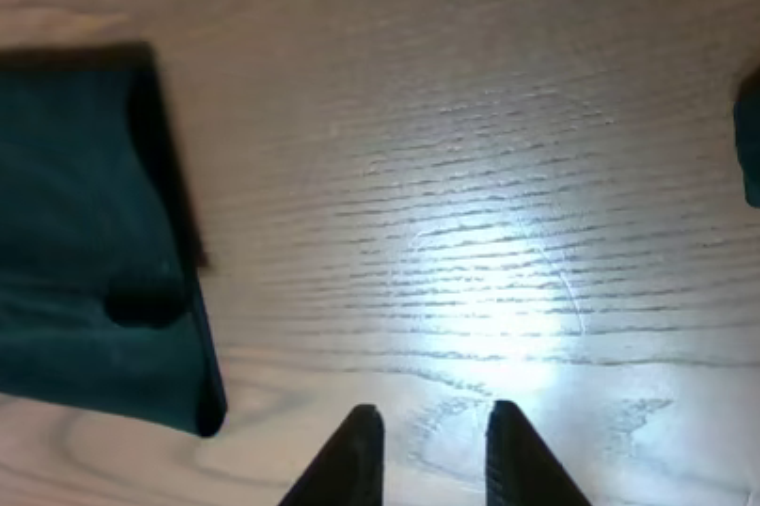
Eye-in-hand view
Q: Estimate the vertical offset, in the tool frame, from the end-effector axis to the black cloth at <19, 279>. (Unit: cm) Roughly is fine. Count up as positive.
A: -7
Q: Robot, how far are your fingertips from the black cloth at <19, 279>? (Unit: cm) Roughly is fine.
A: 28
